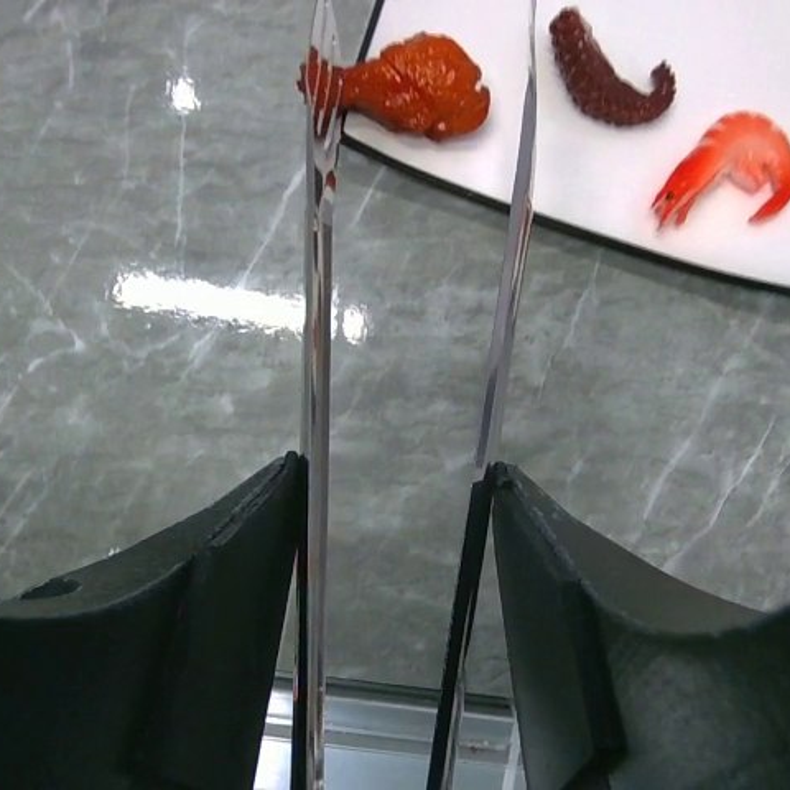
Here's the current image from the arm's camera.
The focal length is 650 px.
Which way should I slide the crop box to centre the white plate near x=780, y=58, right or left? right
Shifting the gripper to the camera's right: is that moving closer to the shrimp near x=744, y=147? yes
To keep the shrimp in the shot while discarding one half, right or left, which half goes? left
